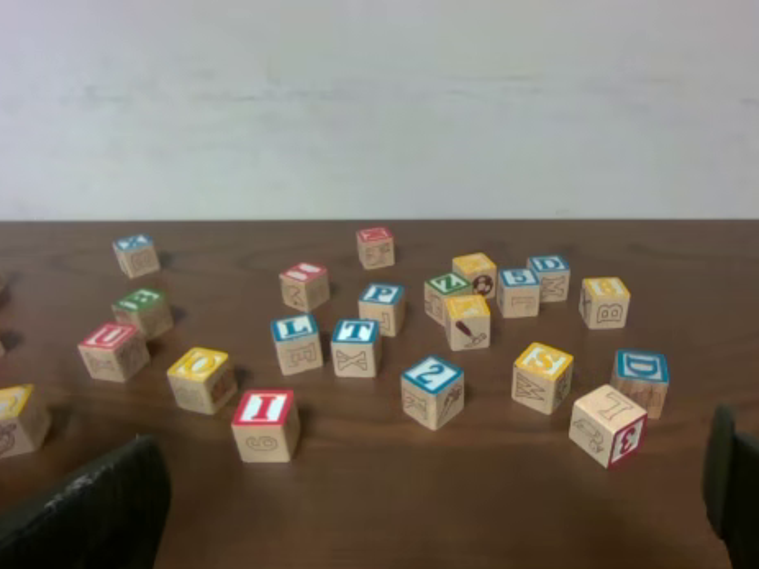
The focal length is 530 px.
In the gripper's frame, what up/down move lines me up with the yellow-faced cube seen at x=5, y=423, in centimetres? down 13 centimetres
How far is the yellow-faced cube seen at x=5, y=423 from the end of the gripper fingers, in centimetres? 33 centimetres
